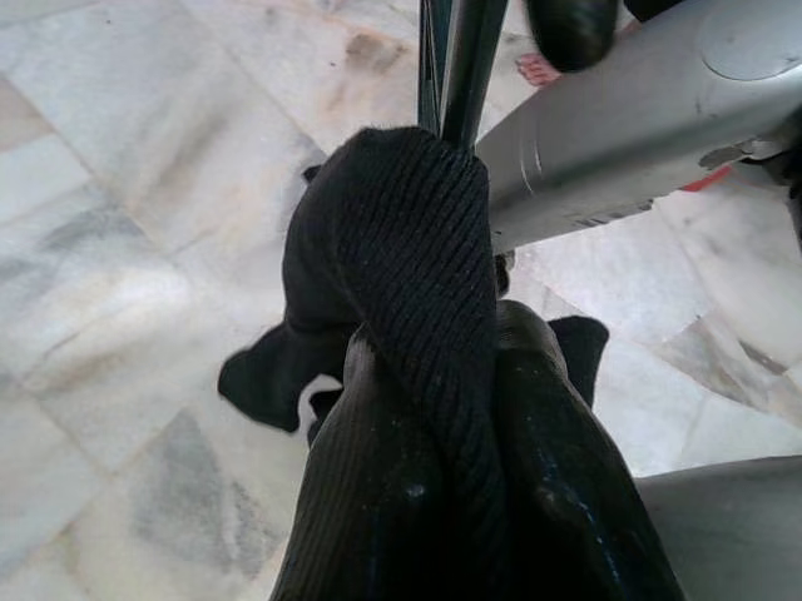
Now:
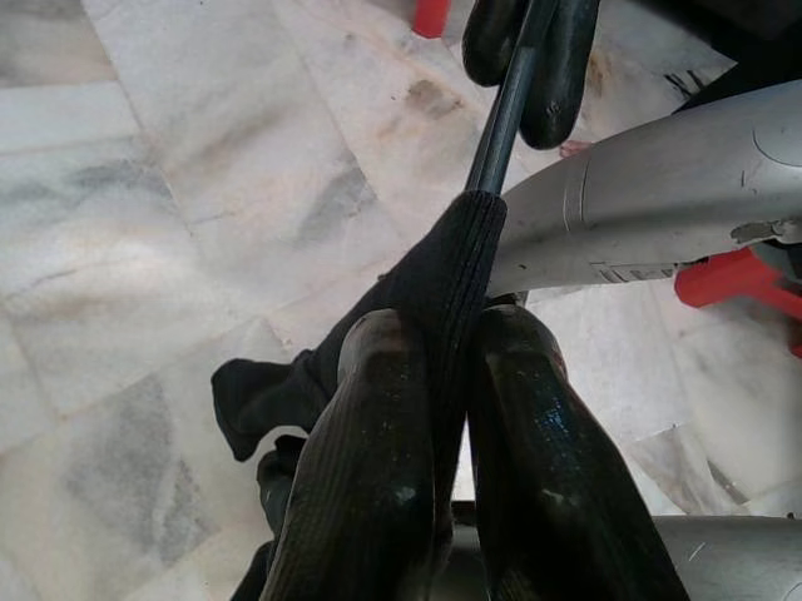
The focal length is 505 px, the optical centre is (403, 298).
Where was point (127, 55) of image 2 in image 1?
[53, 101]
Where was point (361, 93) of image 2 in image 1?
[299, 68]
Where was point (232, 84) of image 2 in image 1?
[167, 99]
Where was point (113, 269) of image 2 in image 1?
[112, 322]
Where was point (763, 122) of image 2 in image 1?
[707, 35]
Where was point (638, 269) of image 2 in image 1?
[615, 211]
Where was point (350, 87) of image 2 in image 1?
[286, 65]
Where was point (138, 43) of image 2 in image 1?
[60, 84]
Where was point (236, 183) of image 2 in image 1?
[203, 201]
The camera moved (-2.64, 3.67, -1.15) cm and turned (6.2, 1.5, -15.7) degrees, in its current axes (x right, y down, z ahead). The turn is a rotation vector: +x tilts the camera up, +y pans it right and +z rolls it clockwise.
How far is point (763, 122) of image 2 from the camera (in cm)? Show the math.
Same point in image 1: (707, 35)
Lens distortion: small
Without the rotation = (707, 35) rotated by (-6.2, -1.5, 15.7) degrees = (727, 187)
Parallax in y = 187 - 122 = 65 px
Pixels from centre = 187 - 298 = -111 px
Depth = (focal length * move down - pixels from centre * move ahead) / parallax = (505 * 3.67 - (-111) * (-1.15)) / 65 = (1853.35 - 127.65) / 65 = 1725.7 / 65 = 26.5 cm
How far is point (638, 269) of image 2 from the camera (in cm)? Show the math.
Same point in image 1: (615, 211)
Lens distortion: small
Without the rotation = (615, 211) rotated by (-6.2, -1.5, 15.7) degrees = (606, 324)
Parallax in y = 324 - 269 = 55 px
Pixels from centre = 324 - 298 = 26 px
Depth = (focal length * move down - pixels from centre * move ahead) / parallax = (505 * 3.67 - 26 * (-1.15)) / 55 = (1853.35 - (-29.9)) / 55 = 1883.25 / 55 = 34.2 cm
